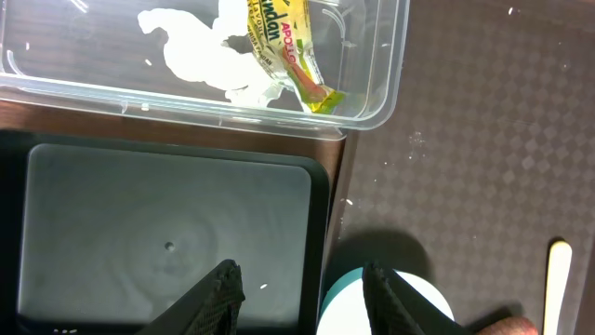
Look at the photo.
Prompt: Determine whether the black tray near (x=50, y=156) is positioned to the right of the gripper in the frame. (Y/N)
Response: N.

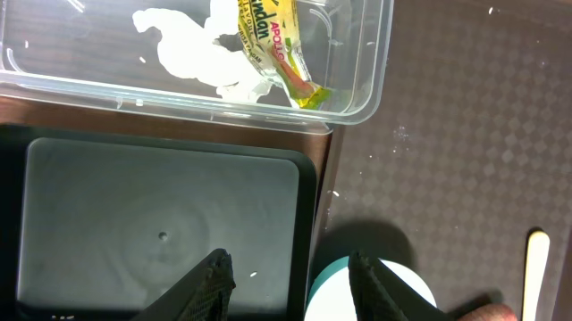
Prompt: Determine whether the black tray near (x=16, y=135) is positioned to the right of the gripper in the frame. (Y/N)
Response: N.

